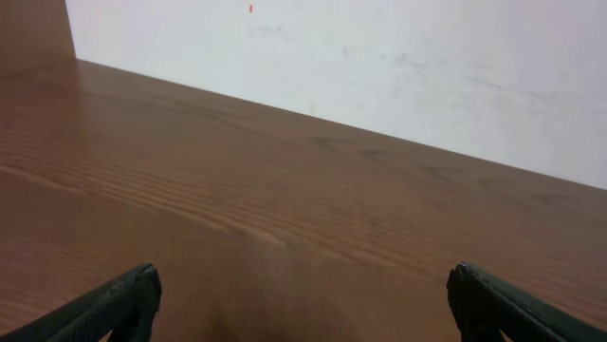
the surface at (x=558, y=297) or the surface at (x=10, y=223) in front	the surface at (x=10, y=223)
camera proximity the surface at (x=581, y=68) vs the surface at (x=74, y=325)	the surface at (x=74, y=325)
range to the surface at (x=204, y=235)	12 in
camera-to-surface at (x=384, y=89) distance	22 in
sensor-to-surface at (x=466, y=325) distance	3 in
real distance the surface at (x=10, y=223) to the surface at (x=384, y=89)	21 in
